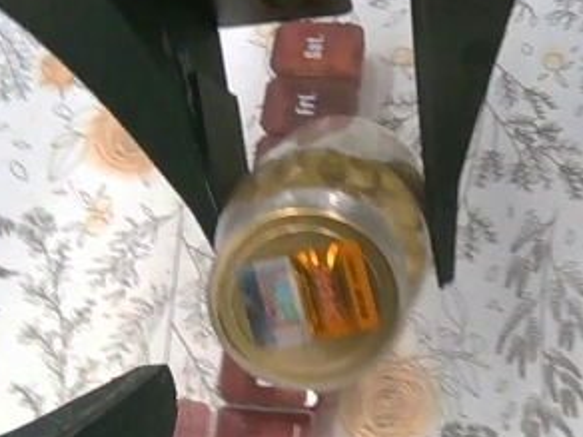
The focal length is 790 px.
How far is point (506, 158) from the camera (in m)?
0.345
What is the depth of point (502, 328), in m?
0.321
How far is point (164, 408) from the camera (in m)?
0.144
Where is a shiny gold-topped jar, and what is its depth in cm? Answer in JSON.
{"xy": [320, 266], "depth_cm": 15.0}
